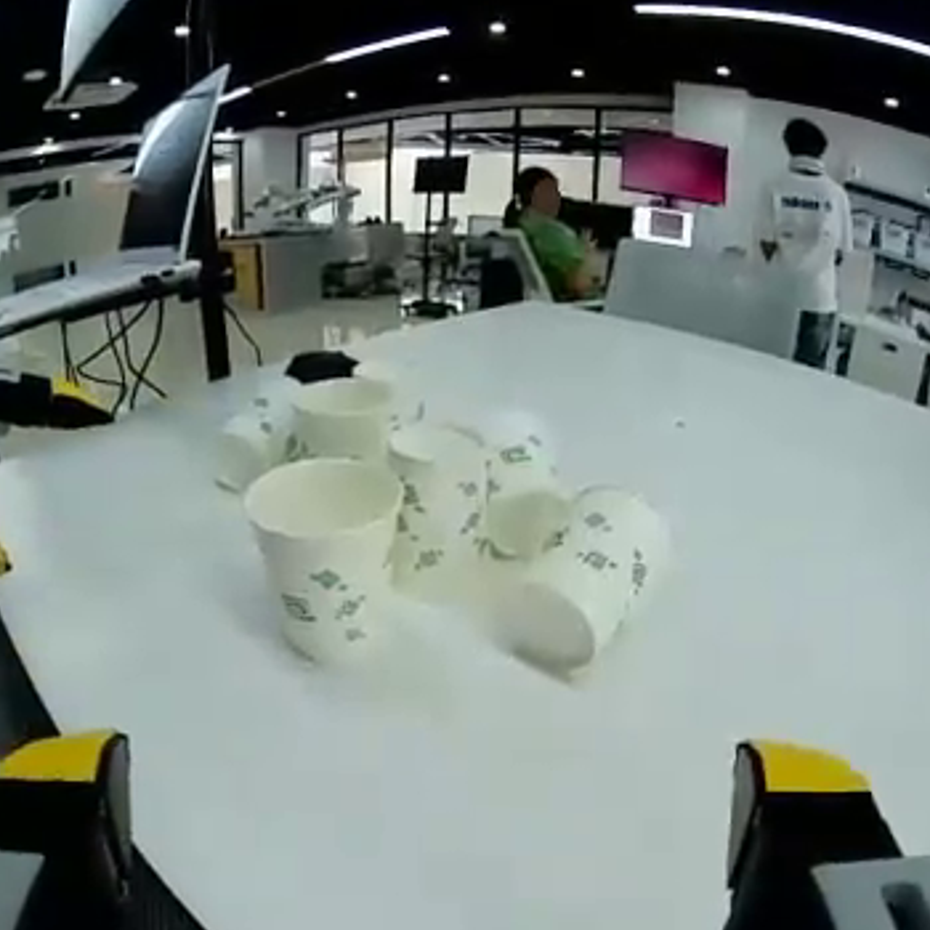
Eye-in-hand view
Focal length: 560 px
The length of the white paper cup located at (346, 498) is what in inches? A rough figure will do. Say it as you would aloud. Four inches.
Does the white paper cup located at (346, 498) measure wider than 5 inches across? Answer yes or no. No.
